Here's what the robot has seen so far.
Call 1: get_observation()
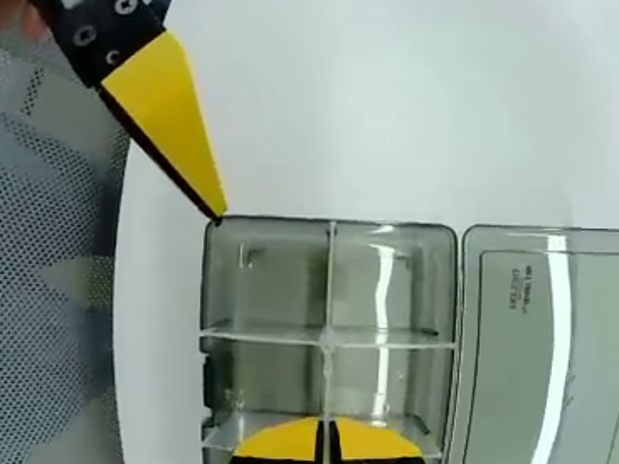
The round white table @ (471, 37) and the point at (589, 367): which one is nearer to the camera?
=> The point at (589, 367).
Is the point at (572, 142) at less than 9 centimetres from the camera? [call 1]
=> No.
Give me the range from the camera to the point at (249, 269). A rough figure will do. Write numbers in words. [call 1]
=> Twenty centimetres.
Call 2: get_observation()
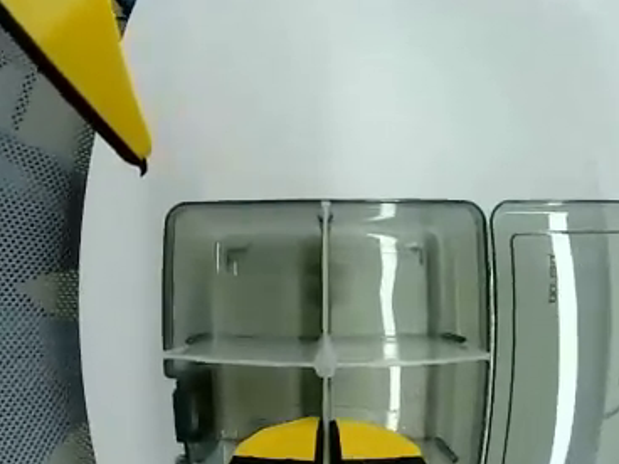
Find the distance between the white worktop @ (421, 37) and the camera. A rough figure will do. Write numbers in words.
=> Nineteen centimetres.
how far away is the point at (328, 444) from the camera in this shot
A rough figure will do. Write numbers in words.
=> Nine centimetres.
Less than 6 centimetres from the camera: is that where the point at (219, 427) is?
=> No.
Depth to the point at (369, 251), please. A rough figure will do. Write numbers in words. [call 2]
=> Sixteen centimetres.
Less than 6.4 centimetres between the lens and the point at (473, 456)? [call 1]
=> No.
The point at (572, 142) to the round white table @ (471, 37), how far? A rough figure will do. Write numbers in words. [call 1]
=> Eleven centimetres.
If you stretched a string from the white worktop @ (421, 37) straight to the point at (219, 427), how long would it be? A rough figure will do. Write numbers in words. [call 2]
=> Twenty-four centimetres.
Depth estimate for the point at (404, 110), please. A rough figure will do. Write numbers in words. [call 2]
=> Eighteen centimetres.
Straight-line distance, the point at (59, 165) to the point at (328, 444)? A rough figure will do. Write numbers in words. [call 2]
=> Twenty-two centimetres.
